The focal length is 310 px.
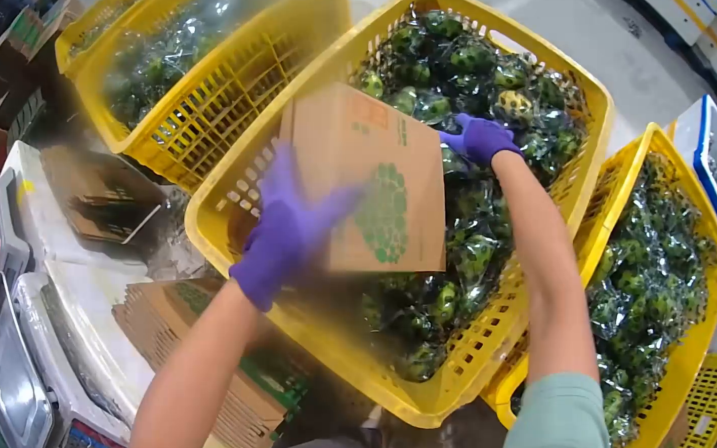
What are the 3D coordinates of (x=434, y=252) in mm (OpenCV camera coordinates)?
(94, 34, 377)

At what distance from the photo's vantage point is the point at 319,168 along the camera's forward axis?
0.298 m

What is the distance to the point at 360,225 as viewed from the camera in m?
0.305

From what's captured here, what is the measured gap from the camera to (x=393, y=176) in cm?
34.3

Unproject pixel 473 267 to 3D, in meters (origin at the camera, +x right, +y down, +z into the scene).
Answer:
(0.166, 0.061, 0.424)

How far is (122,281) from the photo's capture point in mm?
535

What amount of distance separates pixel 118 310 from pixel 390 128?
51.0 centimetres

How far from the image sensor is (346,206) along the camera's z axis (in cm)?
28.2

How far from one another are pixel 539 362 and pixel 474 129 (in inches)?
12.69

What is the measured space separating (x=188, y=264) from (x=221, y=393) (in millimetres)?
502

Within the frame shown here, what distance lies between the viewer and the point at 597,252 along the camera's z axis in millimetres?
325

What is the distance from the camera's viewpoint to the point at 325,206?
270 millimetres

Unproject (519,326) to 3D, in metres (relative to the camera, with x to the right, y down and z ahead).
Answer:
(0.182, 0.115, 0.304)

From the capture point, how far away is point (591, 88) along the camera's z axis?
0.391 meters

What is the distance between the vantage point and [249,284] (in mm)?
234

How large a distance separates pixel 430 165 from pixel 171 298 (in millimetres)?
464
